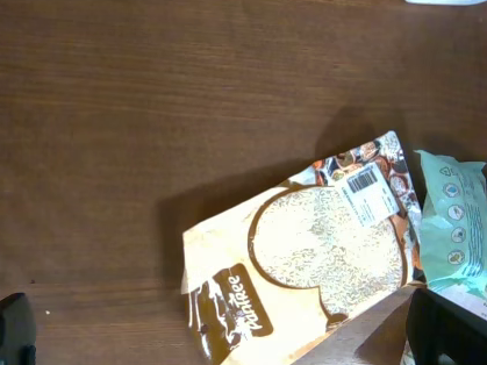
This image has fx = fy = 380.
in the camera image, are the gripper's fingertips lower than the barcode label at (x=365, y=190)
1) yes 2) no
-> 1
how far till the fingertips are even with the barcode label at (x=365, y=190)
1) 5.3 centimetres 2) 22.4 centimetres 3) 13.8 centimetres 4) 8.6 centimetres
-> 2
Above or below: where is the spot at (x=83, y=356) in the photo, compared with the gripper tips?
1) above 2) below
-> 2
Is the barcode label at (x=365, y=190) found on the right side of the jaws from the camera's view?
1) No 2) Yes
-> 2
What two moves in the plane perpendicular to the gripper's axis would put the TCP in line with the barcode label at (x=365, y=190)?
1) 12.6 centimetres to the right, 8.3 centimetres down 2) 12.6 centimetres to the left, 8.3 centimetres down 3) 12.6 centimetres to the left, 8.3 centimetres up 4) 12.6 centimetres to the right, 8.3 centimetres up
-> 1
